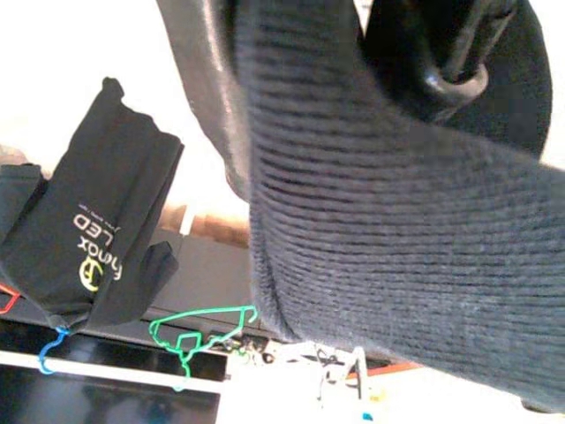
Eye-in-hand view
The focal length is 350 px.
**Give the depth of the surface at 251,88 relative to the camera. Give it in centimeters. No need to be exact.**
~6 cm.

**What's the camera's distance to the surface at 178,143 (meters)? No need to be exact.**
~1.02 m.

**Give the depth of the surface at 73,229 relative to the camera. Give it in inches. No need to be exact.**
~30 in.

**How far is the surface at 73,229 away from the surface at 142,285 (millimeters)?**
~213 mm.

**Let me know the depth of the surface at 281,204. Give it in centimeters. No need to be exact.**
~6 cm.

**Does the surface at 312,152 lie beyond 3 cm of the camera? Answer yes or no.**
Yes.

